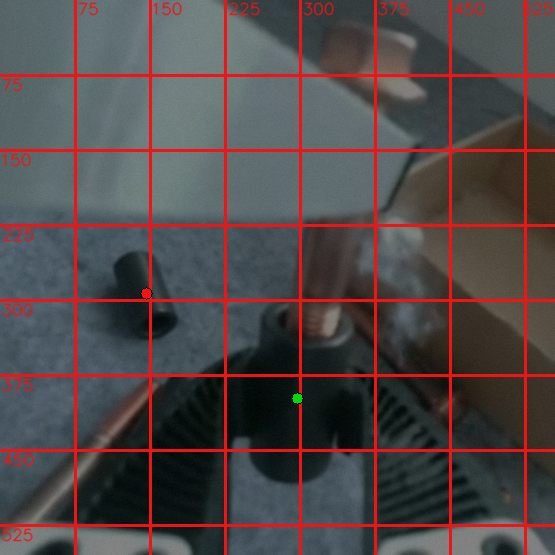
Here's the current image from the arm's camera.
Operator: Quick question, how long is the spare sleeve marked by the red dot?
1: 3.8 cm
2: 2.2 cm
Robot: 1
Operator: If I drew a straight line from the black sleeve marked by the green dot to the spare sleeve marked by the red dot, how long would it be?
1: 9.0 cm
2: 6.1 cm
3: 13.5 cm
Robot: 3
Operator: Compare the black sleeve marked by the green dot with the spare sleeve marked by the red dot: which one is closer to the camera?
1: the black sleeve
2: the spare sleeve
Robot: 1
